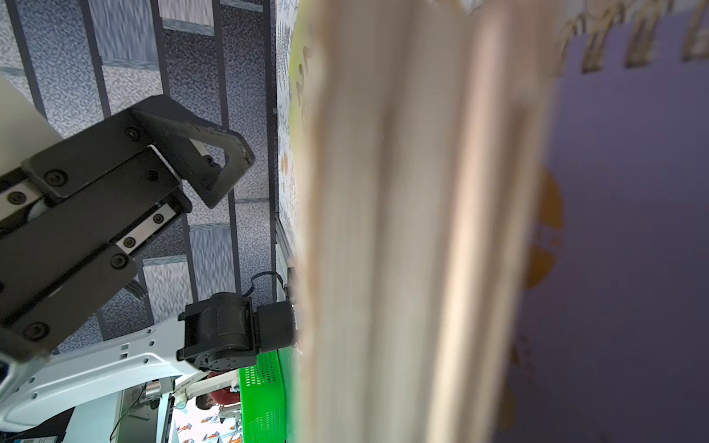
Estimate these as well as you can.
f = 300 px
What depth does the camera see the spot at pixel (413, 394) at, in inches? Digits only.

4.2

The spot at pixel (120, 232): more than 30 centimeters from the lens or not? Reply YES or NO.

NO

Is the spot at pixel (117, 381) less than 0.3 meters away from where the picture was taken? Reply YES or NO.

NO

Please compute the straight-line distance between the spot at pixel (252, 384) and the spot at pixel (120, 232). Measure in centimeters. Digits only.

63.1

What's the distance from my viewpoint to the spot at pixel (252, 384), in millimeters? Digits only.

694

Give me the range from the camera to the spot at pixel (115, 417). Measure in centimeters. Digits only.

81.7

